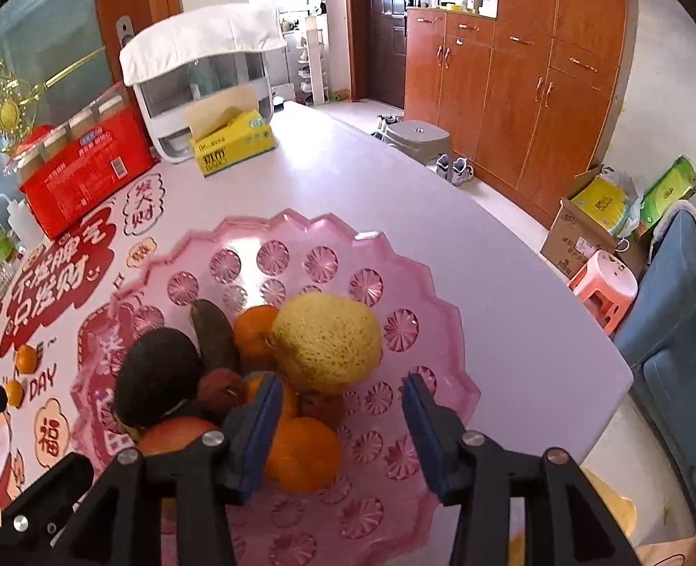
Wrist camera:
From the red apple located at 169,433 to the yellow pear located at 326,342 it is 0.102m.
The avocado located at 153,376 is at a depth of 0.155m.
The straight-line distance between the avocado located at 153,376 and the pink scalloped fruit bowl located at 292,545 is 0.132m.
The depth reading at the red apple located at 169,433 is 0.126m.
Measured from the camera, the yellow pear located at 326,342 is 0.155m away.
